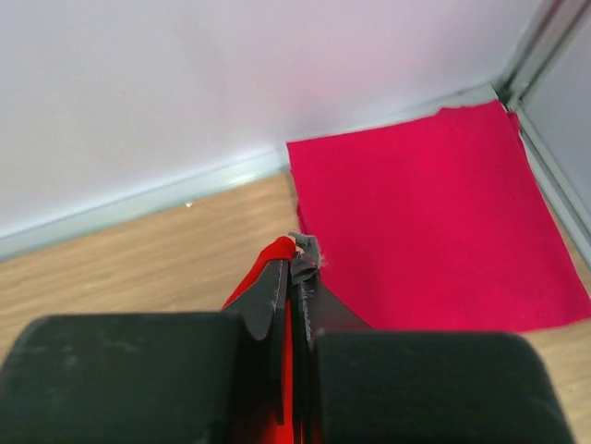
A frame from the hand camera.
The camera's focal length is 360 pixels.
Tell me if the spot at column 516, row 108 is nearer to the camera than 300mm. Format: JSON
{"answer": false}

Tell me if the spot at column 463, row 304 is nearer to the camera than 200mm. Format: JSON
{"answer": false}

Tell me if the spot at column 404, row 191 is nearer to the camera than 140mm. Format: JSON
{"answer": false}

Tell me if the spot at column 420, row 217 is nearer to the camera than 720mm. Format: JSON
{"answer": true}

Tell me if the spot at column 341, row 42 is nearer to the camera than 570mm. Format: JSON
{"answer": true}

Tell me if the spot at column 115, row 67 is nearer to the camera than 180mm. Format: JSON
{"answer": false}

